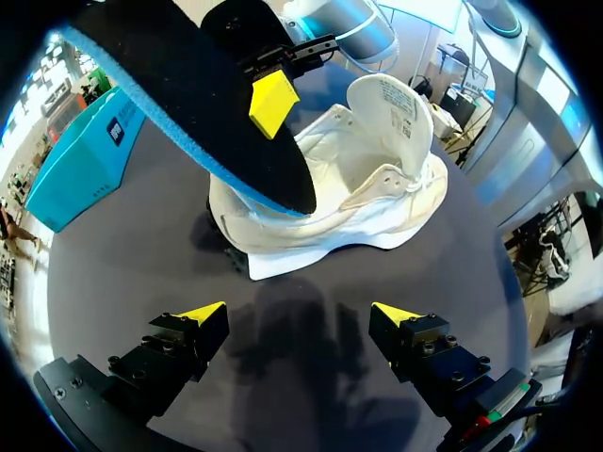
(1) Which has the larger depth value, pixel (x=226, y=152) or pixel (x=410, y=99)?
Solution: pixel (x=410, y=99)
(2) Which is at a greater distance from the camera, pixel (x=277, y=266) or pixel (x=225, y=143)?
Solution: pixel (x=277, y=266)
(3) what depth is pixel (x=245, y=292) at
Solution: about 0.191 m
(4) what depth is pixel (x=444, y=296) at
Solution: about 0.189 m
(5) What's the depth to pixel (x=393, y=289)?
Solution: about 0.195 m
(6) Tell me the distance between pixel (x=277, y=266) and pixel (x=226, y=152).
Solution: about 0.138 m
